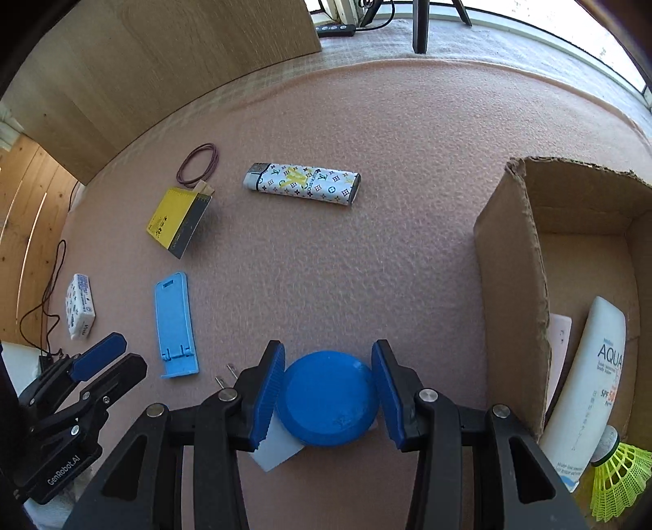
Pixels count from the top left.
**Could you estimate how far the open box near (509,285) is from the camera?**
about 0.08 meters

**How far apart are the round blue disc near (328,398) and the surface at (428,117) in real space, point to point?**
about 0.20 meters

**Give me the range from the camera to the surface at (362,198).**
about 0.15 meters

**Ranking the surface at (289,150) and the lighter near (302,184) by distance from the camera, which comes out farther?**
the surface at (289,150)

